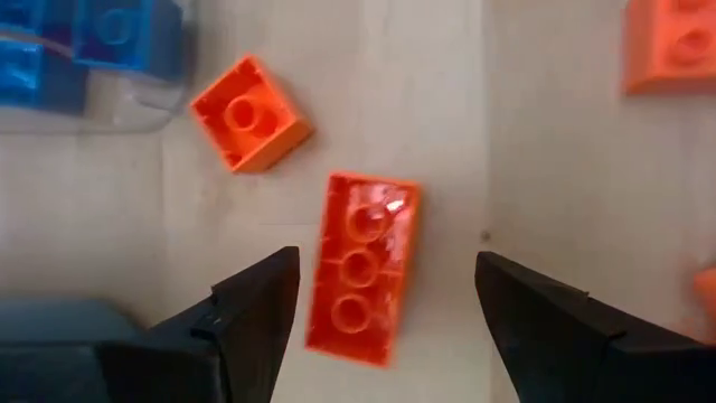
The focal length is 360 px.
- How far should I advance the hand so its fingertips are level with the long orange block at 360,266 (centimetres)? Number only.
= 1.8
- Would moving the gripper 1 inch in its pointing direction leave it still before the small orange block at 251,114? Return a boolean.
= true
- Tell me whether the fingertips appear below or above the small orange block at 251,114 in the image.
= below
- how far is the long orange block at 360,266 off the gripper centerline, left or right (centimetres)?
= left 1.0
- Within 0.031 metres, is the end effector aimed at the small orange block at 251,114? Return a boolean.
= false
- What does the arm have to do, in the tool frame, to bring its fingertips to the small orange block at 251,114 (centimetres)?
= left 5.2, up 4.1, forward 4.5
